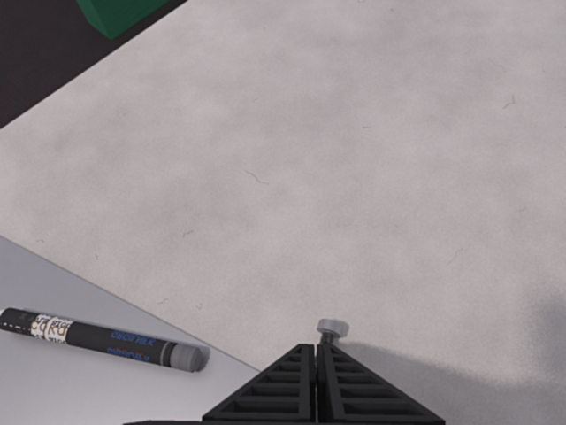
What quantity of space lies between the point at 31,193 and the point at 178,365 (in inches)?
4.75

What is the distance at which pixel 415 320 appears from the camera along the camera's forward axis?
7.15 inches

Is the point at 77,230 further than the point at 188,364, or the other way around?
the point at 77,230

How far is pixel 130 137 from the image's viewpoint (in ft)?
0.795

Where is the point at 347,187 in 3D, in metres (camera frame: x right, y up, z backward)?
(0.029, 0.011, -0.214)

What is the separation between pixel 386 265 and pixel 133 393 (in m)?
0.108

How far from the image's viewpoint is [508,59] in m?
0.241

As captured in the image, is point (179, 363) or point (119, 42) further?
point (119, 42)

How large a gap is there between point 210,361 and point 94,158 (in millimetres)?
122

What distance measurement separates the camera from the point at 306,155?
0.225m

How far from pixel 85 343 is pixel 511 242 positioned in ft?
0.561

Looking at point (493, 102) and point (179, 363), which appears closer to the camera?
point (179, 363)

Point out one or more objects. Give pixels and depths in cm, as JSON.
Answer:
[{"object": "pen", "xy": [102, 339], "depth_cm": 17.9}, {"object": "bolt", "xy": [328, 332], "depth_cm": 17.6}]

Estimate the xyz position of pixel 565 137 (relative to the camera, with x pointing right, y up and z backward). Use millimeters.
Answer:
(127, 33, -215)

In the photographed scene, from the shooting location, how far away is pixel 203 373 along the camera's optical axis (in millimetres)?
178

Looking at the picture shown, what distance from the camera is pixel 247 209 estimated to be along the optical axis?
214 mm

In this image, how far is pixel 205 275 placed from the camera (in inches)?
7.87

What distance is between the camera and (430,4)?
0.268m
